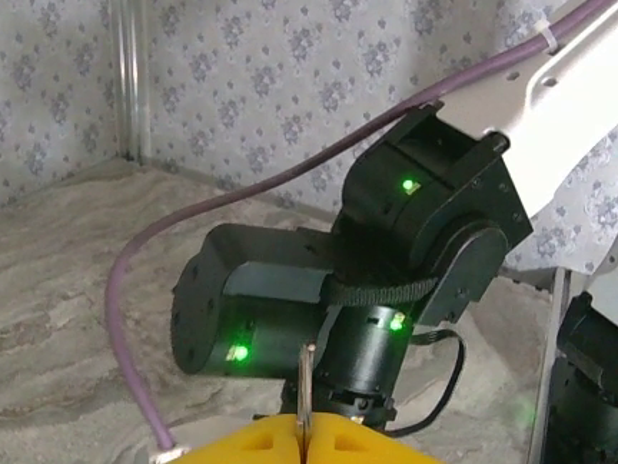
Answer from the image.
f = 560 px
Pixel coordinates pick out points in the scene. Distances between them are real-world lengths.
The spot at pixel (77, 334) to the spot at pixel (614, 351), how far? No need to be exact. The distance is about 19 in.
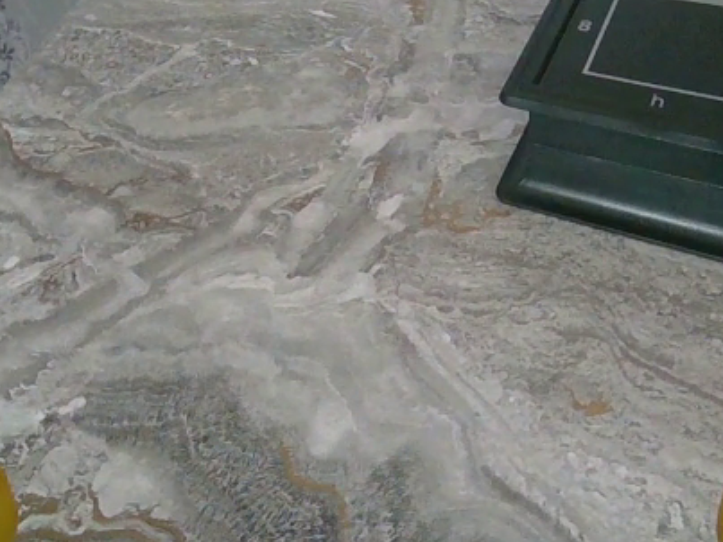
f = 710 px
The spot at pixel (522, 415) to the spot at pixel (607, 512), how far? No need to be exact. The distance is about 1 in.
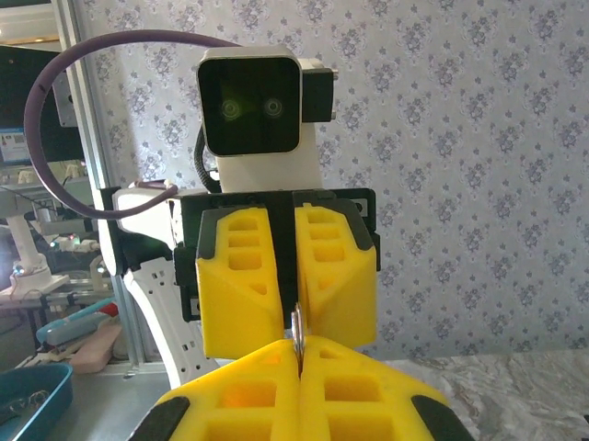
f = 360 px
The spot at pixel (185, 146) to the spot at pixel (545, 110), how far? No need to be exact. The distance is about 27 in.
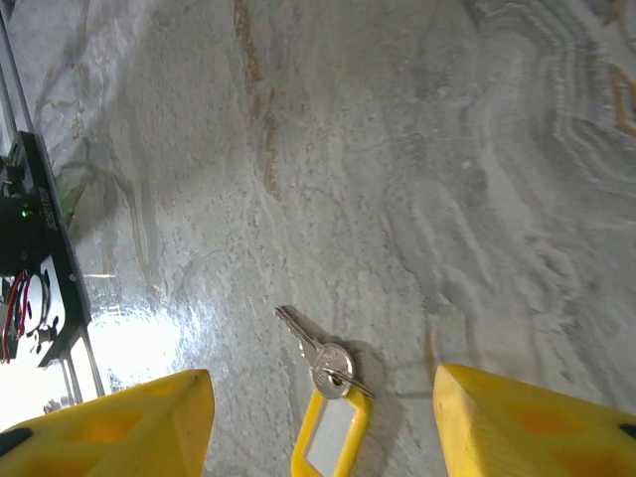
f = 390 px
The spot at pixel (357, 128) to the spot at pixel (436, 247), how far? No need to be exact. The distance is about 2 in.
